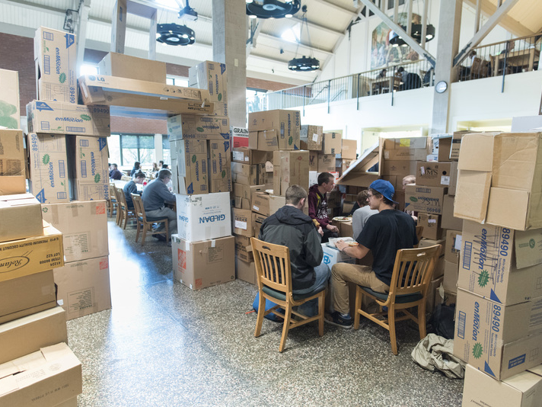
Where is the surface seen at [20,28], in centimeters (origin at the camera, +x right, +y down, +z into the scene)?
(-733, -512, 983)

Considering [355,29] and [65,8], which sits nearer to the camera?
[65,8]

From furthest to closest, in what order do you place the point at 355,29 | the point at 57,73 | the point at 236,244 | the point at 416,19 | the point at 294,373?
the point at 355,29 → the point at 416,19 → the point at 236,244 → the point at 57,73 → the point at 294,373

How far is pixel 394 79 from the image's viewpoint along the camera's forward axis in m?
9.88

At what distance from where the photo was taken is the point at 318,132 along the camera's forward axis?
4.96m

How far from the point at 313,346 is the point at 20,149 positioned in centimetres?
239

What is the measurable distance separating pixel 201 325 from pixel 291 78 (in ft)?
52.4

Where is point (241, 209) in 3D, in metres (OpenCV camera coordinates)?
(-0.33, 0.07, 3.85)

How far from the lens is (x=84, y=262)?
3.01 meters

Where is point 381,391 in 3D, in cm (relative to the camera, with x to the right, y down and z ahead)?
(68, 115, 209)

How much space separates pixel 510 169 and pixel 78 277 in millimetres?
3226

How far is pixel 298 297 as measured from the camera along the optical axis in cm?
253

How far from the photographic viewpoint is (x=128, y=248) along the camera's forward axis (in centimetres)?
521

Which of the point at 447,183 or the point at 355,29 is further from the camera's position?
the point at 355,29

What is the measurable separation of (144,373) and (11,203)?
1356 millimetres

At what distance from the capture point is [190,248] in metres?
3.58

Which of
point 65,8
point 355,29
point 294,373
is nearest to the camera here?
point 294,373

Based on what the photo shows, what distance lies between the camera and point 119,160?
13.7m

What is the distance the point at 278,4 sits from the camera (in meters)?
4.64

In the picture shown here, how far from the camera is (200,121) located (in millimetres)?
3661

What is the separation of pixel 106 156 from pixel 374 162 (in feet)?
11.1

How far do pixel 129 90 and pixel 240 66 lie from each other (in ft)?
7.33

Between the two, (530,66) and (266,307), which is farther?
(530,66)
